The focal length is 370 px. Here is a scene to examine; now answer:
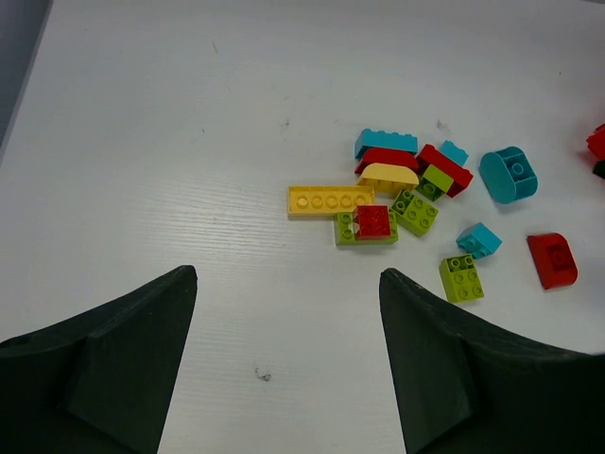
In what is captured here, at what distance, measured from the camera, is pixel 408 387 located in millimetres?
108

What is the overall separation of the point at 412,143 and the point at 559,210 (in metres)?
0.206

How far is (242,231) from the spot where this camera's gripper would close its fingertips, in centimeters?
23.9

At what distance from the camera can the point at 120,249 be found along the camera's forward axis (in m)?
0.361

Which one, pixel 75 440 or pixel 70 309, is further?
pixel 70 309

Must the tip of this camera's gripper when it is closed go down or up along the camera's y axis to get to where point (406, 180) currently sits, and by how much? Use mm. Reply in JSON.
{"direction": "up", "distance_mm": 72}

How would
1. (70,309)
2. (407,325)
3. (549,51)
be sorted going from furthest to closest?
(549,51) → (70,309) → (407,325)

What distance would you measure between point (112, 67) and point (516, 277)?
0.514 meters

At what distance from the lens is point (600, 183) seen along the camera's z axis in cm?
45.9

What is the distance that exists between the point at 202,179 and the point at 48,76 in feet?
0.688

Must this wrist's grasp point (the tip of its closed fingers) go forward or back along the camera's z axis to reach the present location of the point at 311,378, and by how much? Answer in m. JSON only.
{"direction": "forward", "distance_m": 0.201}

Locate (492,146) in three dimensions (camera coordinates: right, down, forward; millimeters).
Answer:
(241, -108, 454)

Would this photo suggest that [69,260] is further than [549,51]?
No

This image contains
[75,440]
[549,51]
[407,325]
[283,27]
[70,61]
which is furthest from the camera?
[549,51]

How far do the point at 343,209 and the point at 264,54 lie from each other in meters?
0.220

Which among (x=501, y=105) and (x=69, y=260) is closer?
(x=69, y=260)

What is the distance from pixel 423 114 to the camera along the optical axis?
45.3 centimetres

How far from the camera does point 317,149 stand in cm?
42.0

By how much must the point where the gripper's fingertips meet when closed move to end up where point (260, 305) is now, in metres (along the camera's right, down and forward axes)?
(-0.032, 0.054, 0.214)

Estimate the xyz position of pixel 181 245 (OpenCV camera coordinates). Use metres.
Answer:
(-0.117, 0.012, 0.370)

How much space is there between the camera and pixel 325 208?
38.8 cm

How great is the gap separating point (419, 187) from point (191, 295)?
331 mm

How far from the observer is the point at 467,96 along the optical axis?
1.541ft

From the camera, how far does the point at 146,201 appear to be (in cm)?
37.8

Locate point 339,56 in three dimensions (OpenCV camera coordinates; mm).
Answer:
(52, -222, 461)

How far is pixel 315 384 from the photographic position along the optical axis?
13.75 inches

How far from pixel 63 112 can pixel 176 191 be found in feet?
0.501
